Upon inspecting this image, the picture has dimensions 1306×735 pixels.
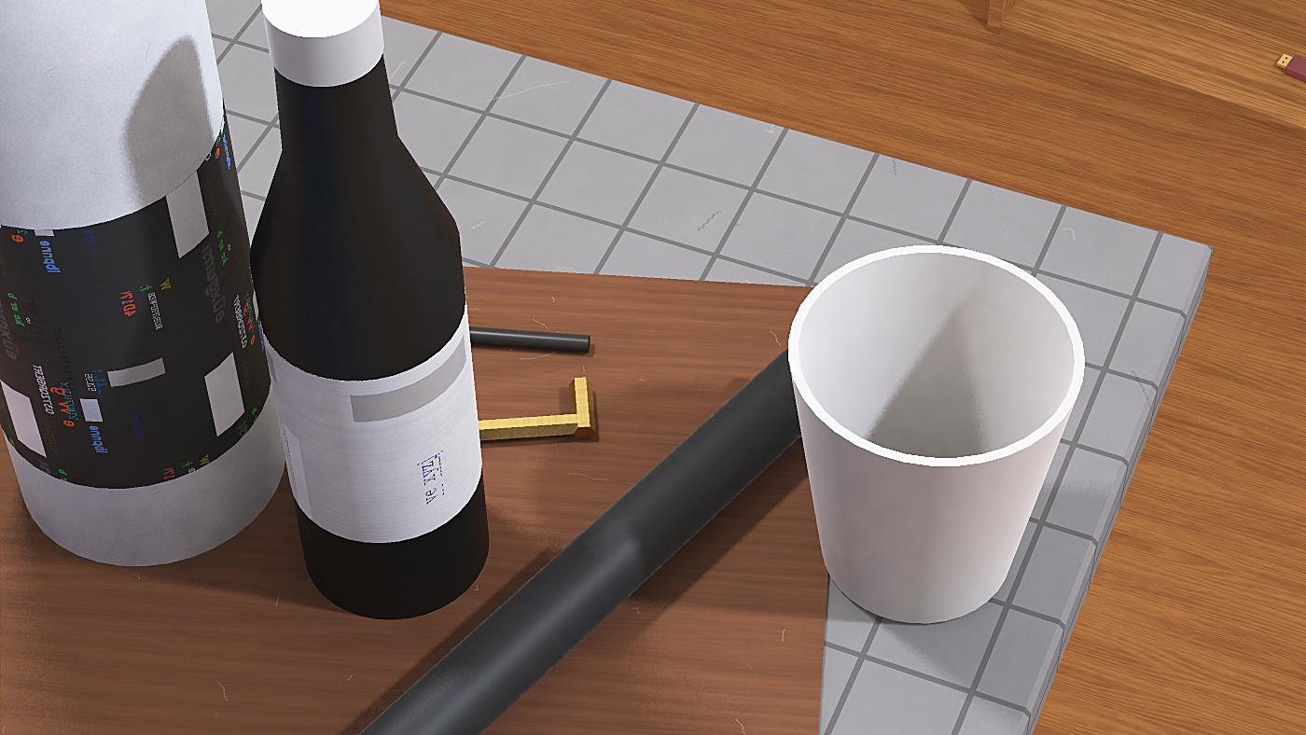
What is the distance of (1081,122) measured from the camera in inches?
87.60

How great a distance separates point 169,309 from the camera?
77.1 centimetres

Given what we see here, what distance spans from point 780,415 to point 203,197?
0.209 m

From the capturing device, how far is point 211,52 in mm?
745

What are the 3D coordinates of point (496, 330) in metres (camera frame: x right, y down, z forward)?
(-0.054, -0.013, 0.907)

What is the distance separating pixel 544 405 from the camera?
35.14 inches

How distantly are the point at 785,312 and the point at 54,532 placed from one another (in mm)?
259

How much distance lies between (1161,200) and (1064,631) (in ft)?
4.504

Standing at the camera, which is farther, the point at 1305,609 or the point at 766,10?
the point at 766,10

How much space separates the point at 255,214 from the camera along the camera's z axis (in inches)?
37.66

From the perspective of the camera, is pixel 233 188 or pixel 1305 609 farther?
pixel 1305 609

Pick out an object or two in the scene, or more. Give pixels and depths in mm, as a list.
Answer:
- hex key (548, 424): 878 mm

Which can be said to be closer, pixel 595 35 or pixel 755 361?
pixel 755 361

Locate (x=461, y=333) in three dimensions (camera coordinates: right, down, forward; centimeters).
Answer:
(-5.6, -1.0, 76.5)

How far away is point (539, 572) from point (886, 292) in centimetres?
13.8

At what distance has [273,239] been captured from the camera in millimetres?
729

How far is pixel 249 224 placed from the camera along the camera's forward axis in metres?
0.953

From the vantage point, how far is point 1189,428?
78.79 inches
